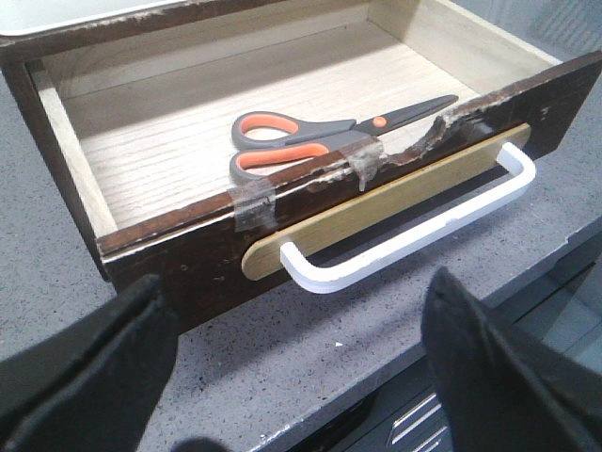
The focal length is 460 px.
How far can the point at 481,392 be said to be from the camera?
0.282ft

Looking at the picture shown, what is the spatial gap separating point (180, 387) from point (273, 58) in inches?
10.91

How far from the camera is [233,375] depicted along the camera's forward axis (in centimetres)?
33.2

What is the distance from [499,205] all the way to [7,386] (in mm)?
243

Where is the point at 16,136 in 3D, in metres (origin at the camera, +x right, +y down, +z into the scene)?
(-0.330, -0.080, 0.539)

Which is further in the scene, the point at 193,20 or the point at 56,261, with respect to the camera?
the point at 56,261

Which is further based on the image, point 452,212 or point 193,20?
point 193,20

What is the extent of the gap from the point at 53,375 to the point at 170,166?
10.02 inches

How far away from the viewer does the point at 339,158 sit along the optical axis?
21.5 centimetres

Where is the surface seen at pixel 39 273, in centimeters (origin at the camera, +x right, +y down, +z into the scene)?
(-22.4, 5.8, 39.7)

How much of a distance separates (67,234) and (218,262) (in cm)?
28.0

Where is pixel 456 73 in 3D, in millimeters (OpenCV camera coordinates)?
(129, -109, 387)

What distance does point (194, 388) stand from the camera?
0.33 metres

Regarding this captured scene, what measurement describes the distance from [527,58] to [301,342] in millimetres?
263

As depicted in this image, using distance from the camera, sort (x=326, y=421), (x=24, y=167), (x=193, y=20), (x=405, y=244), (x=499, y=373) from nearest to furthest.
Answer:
1. (x=499, y=373)
2. (x=405, y=244)
3. (x=193, y=20)
4. (x=326, y=421)
5. (x=24, y=167)

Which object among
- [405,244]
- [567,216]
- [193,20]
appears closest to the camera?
[405,244]

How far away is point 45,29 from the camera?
0.844 ft

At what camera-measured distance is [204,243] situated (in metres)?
0.20

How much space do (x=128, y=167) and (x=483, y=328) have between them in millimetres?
275

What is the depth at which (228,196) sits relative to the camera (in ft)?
0.64

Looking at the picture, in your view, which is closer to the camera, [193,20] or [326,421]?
[193,20]

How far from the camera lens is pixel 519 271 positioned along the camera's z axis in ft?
1.29

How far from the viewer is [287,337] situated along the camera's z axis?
35.3cm
